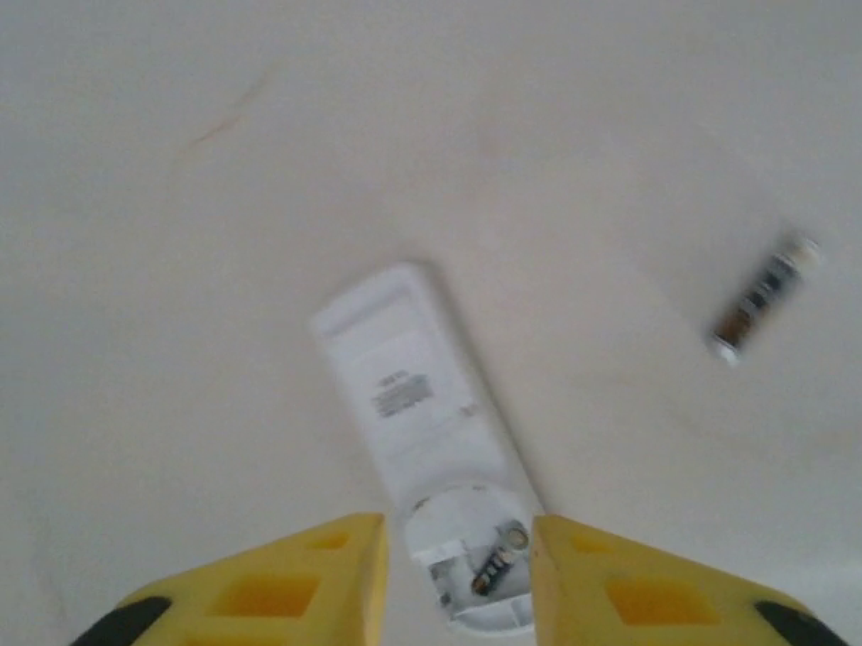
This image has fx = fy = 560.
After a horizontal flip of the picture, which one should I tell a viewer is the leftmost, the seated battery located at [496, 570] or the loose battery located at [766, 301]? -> The loose battery
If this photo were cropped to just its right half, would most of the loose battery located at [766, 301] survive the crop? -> Yes
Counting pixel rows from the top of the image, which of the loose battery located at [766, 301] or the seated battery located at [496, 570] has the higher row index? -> The seated battery
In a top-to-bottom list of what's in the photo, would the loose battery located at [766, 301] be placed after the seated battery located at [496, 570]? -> No
